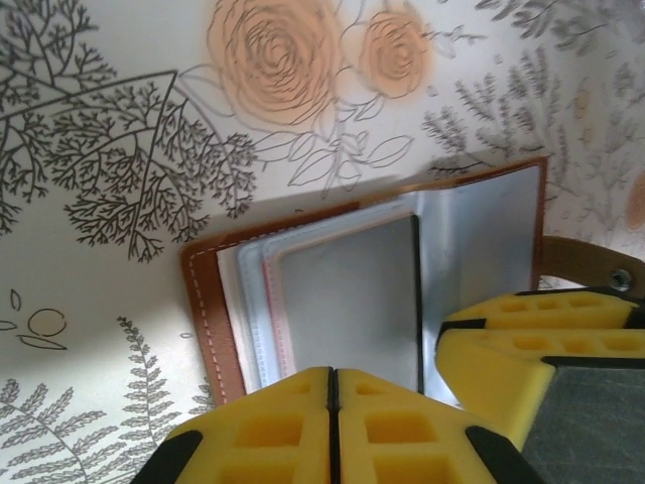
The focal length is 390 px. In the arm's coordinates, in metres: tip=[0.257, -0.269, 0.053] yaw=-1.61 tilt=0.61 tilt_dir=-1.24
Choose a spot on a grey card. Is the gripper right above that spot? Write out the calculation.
Grey card: at (350, 286)
Going straight down, the gripper lands at: (273, 333)
Error right in the image ≈ 0.030 m
Error up in the image ≈ 0.009 m
Image right, in the arm's axes = (cos(yaw), sin(yaw)) = (cos(-1.61), sin(-1.61)) = (-0.039, -0.999)
Image up, in the arm's axes = (-sin(yaw), cos(yaw)) = (0.999, -0.039)
Move = error right × image right + error up × image up = 0.030 × (-0.039, -0.999) + 0.009 × (0.999, -0.039) = (0.008, -0.030) m
Target = tip + move = (0.257, -0.269) + (0.008, -0.030) = (0.265, -0.299) m
Distance to move = √(0.008² + (-0.030)²) = 0.031 m
Lined up (within 0.02 m)? 0.031 ≥ 0.02, so no
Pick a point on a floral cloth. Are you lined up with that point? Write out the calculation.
Floral cloth: at (164, 123)
Going straight down, the gripper lands at: (273, 333)
Error right in the image ≈ -0.023 m
Error up in the image ≈ 0.062 m
Image right, in the arm's axes = (cos(yaw), sin(yaw)) = (cos(-1.61), sin(-1.61)) = (-0.039, -0.999)
Image up, in the arm's axes = (-sin(yaw), cos(yaw)) = (0.999, -0.039)
Move = error right × image right + error up × image up = -0.023 × (-0.039, -0.999) + 0.062 × (0.999, -0.039) = (0.063, 0.021) m
Target = tip + move = (0.257, -0.269) + (0.063, 0.021) = (0.320, -0.248) m
Distance to move = √(0.063² + 0.021²) = 0.066 m
Lined up (within 0.02 m)? 0.066 ≥ 0.02, so no
